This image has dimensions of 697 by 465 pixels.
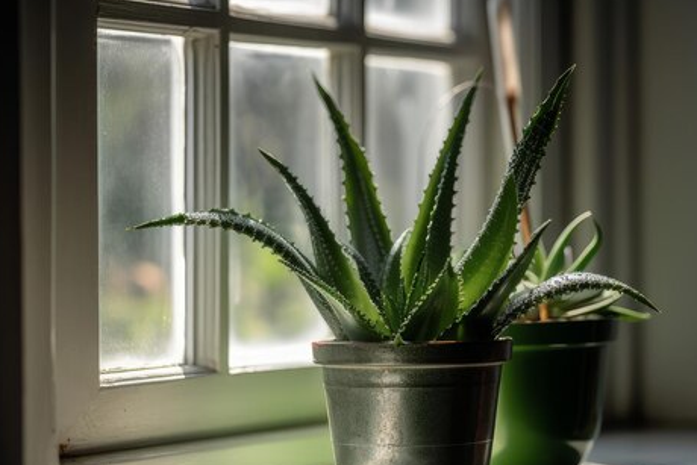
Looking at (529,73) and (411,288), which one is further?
(529,73)

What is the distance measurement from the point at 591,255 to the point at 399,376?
29 centimetres

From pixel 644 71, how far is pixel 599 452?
1.65 ft

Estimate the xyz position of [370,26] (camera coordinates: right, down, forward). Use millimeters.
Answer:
(24, -225, 1321)

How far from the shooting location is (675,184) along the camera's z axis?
149 cm

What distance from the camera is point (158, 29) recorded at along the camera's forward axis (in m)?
1.10

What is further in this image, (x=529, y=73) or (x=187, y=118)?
(x=529, y=73)

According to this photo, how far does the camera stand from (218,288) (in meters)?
1.12

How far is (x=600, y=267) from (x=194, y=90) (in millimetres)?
610

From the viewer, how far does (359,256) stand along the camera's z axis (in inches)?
40.1

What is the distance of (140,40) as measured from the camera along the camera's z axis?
1.10 m

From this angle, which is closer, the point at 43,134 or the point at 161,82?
the point at 43,134

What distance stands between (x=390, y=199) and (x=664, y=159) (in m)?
0.39

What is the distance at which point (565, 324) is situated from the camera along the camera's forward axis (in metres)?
1.09

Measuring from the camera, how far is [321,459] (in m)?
1.17

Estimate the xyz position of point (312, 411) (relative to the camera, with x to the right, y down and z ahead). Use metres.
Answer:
(-0.04, 0.18, 1.20)

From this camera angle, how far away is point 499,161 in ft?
4.62

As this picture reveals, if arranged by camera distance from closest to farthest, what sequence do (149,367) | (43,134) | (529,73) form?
(43,134) < (149,367) < (529,73)

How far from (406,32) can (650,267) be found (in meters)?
0.44

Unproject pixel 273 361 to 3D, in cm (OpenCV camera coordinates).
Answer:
(-7, 13, 120)

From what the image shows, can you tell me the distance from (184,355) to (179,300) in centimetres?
5

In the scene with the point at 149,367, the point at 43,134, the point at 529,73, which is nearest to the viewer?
the point at 43,134

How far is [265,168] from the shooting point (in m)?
1.20
